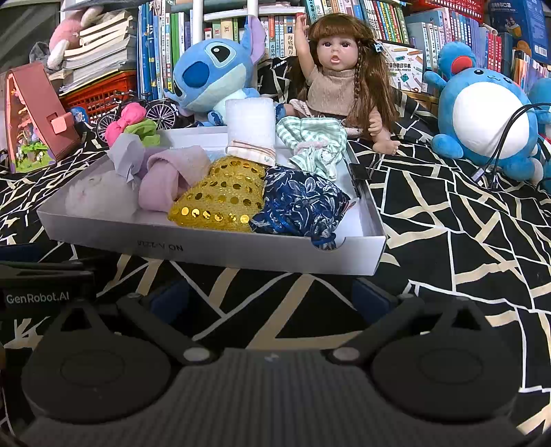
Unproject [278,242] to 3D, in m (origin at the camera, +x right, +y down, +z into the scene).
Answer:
(0.004, 0.013, 0.153)

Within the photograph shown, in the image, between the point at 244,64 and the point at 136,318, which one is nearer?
the point at 136,318

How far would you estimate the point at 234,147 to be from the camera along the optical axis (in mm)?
215

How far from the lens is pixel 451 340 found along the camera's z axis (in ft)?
0.18

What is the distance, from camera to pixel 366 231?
0.601 ft

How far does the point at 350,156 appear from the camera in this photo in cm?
26.9

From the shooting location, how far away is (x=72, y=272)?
10.2 centimetres

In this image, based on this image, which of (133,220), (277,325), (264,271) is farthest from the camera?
(133,220)

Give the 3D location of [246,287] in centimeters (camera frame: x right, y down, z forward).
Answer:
(-1.6, 4.3, 15.9)

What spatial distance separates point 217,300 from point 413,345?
11.9cm

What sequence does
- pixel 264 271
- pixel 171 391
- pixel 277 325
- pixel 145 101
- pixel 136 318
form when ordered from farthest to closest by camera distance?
pixel 145 101, pixel 264 271, pixel 277 325, pixel 136 318, pixel 171 391

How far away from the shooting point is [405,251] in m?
0.18

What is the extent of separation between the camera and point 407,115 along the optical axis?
1.412ft

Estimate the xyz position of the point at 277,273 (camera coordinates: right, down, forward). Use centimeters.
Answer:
(0.3, 3.5, 16.9)

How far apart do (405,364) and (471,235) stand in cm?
21.6

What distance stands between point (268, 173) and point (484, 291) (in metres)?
0.20

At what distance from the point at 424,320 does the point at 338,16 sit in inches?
16.59

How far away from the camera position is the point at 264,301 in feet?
0.49

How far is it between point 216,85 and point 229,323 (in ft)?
1.17

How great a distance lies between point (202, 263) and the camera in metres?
0.17

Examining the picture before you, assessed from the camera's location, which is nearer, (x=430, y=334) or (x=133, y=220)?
(x=430, y=334)

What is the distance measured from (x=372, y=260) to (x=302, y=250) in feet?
0.16

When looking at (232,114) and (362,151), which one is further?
(362,151)
